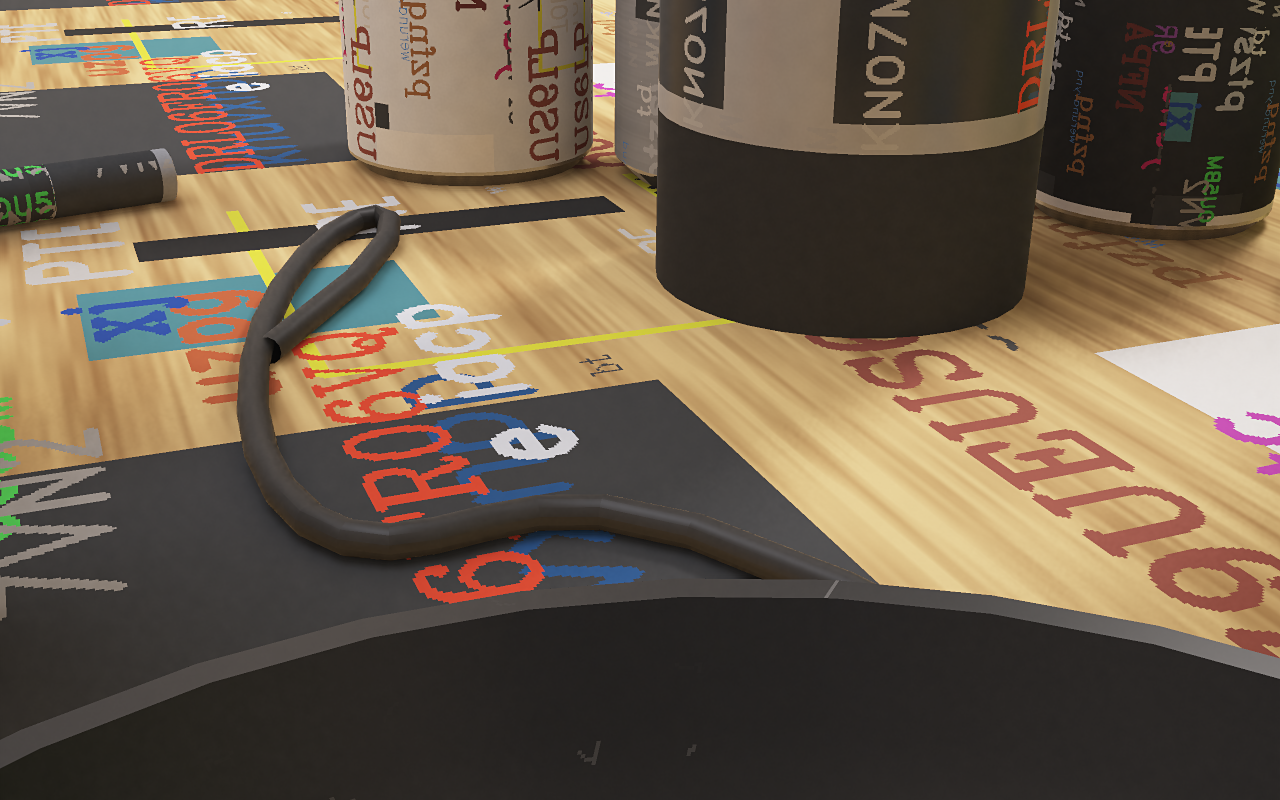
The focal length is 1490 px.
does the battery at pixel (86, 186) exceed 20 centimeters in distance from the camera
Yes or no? yes
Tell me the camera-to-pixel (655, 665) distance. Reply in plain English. Looks like 12.3 centimeters.
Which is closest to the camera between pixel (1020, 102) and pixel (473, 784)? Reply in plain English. Pixel (473, 784) is nearer.
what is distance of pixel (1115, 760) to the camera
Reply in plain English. The camera is 11.9 centimeters from pixel (1115, 760).
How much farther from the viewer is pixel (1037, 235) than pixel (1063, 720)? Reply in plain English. 27.0 centimeters.
